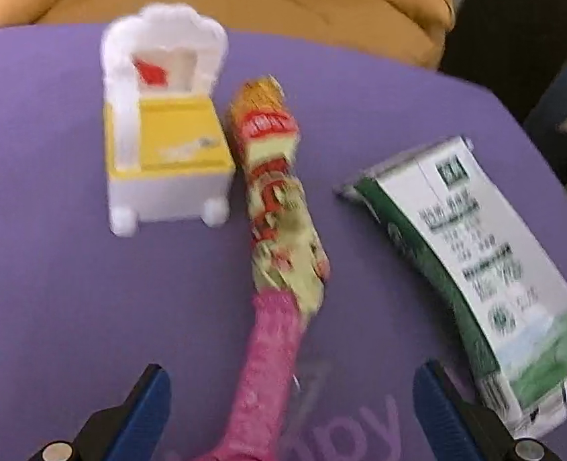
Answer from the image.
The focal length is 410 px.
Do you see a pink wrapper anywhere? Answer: yes
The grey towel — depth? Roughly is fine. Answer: I can't tell, because I don't see any grey towel.
